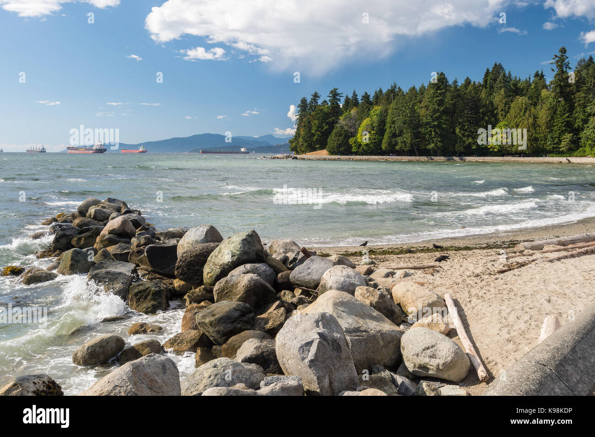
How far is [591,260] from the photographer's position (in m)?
8.96

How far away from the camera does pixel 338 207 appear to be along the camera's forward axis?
22516 millimetres

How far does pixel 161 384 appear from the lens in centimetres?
372

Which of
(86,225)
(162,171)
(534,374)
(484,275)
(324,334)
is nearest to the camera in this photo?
(534,374)

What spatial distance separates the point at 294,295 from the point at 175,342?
2.58 meters

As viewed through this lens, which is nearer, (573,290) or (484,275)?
(573,290)

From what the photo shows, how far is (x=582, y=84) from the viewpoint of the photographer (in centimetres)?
7300

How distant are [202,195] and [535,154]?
78357 mm

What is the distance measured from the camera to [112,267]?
9.04 meters

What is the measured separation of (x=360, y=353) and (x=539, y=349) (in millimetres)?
2127

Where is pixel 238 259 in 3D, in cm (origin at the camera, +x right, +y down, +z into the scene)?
(-137, 94, 794)

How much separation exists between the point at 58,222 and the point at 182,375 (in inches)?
518

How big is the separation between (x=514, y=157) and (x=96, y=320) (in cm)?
8691

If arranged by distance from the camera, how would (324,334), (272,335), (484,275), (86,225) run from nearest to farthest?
(324,334), (272,335), (484,275), (86,225)

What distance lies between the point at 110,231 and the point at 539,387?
42.8 feet

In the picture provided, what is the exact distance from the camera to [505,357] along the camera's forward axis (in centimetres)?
493

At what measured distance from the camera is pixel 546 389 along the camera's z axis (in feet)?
10.6

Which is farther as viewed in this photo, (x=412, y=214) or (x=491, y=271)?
(x=412, y=214)

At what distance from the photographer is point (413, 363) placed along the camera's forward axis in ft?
15.8

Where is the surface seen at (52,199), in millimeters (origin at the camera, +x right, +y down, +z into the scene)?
(-16633, -1305, 23391)

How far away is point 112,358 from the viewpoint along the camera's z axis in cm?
562

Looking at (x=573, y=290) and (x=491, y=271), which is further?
(x=491, y=271)

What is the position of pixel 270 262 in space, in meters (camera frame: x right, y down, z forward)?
(-0.66, 1.08, 8.48)
